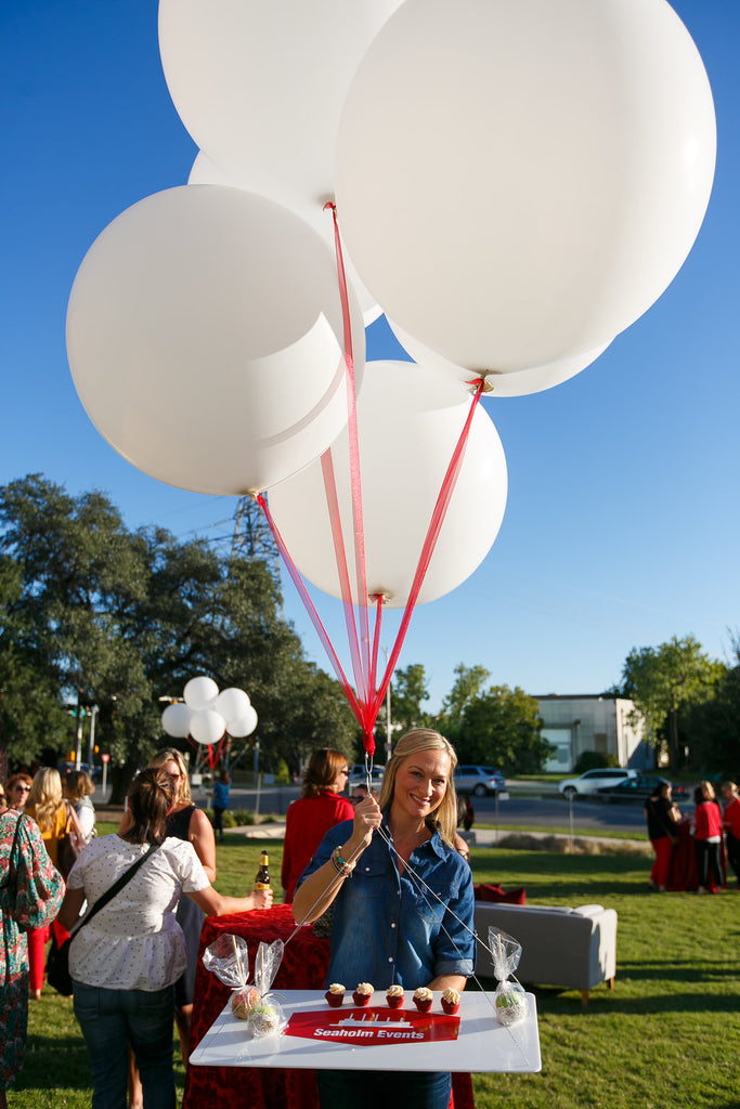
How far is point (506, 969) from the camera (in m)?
2.152
